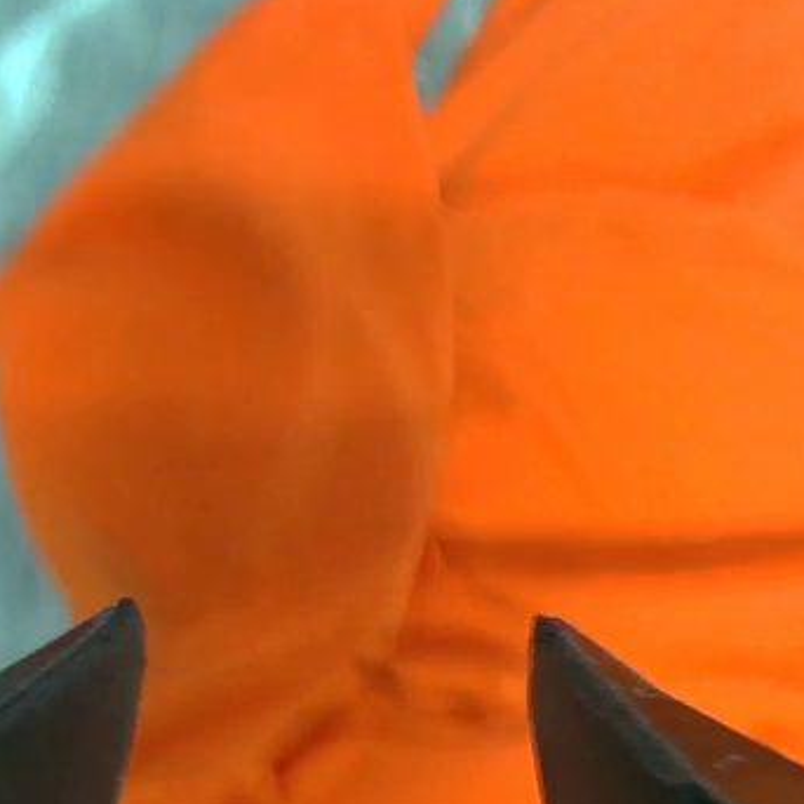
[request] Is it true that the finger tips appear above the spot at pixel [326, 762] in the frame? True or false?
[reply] True.
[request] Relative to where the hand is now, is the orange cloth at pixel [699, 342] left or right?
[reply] Right.
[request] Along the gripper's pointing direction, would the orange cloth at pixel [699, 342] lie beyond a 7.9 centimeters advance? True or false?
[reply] True.
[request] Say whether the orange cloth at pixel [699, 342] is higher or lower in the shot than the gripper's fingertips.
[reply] Higher.
